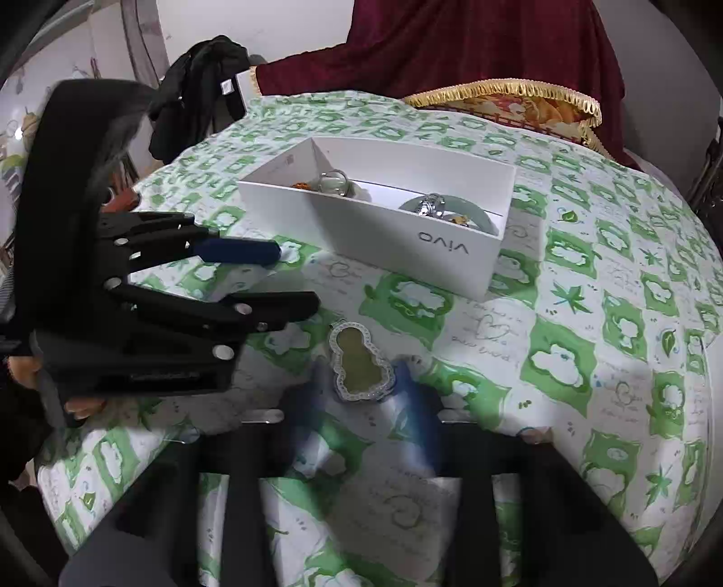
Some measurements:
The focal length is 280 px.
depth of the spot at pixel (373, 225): 14.6 centimeters
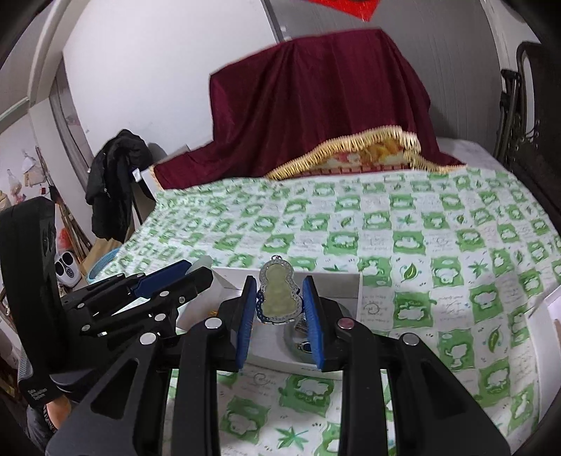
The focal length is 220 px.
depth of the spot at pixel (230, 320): 8.3 centimeters
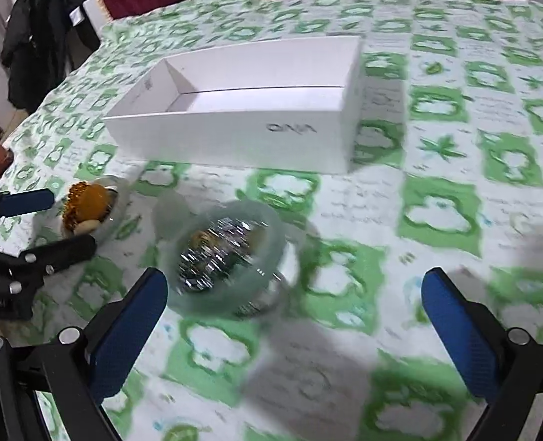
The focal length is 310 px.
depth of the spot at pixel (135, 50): 43.6 centimeters
